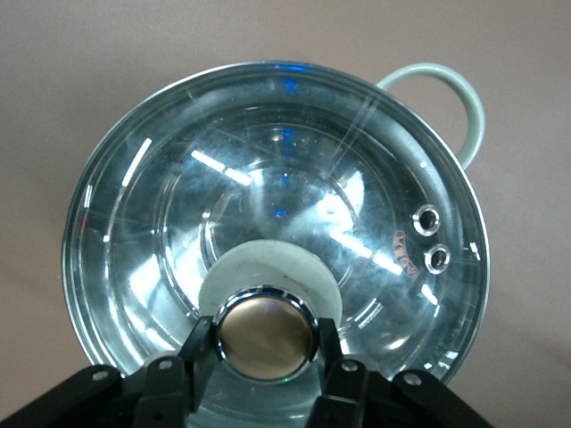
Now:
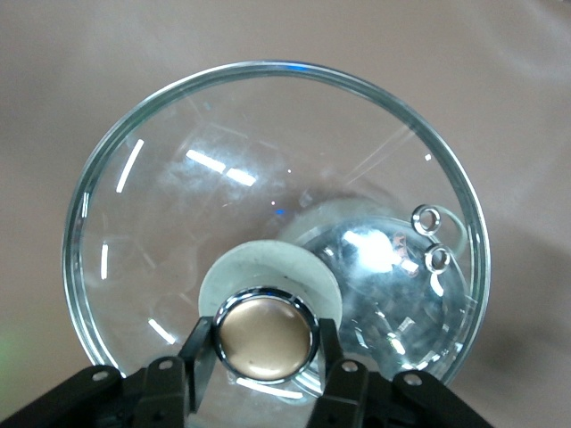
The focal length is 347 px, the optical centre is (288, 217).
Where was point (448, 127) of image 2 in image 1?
out of view
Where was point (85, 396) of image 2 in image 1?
on the gripper
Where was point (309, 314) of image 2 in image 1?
moved
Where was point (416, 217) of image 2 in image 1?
moved
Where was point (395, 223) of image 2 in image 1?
moved
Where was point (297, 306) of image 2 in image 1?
moved
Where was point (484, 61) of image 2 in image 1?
out of view
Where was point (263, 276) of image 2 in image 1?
moved
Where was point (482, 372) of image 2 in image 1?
[488, 388]
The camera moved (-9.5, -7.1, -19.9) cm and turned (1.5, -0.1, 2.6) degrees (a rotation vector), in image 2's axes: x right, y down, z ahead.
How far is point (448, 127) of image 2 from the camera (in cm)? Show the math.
In image 1: out of view, so can't triangulate
Depth by eye: about 48.4 cm
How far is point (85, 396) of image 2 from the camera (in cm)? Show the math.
In image 1: it moves with the camera, so can't triangulate
Depth by eye: about 9.8 cm
